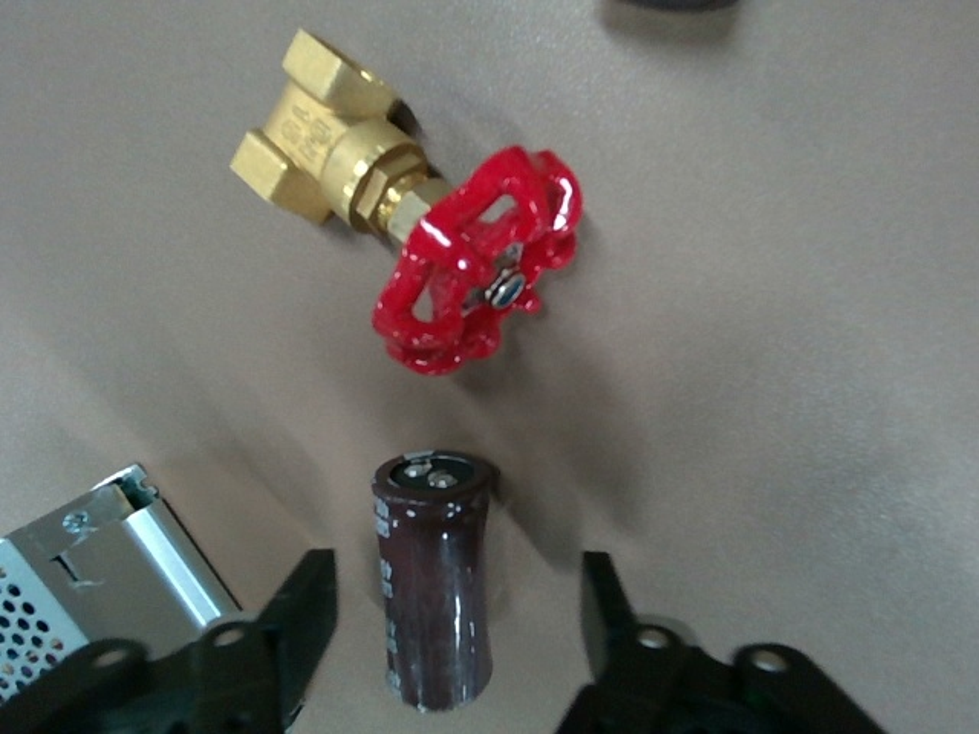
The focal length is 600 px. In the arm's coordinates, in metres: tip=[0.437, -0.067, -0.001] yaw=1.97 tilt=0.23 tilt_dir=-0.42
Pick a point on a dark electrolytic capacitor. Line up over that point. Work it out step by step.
Dark electrolytic capacitor: at (430, 493)
Spot straight below the gripper: (457, 597)
Gap right in the picture: about -0.001 m
Gap up in the picture: about 0.038 m
Picture right, in the arm's axes = (cos(yaw), sin(yaw)) = (cos(1.97), sin(1.97)) = (-0.389, 0.921)
Picture up, in the arm's axes = (-sin(yaw), cos(yaw)) = (-0.921, -0.389)
Move = gap right * picture right + gap up * picture up = -0.001 * (-0.389, 0.921) + 0.038 * (-0.921, -0.389) = (-0.035, -0.016) m
Goal = tip + move = (0.437, -0.067) + (-0.035, -0.016) = (0.402, -0.083) m
Distance to move = sqrt((-0.035)^2 + (-0.016)^2) = 0.038 m
Lined up before the move (within 0.02 m)? 0.038 >= 0.02, so no
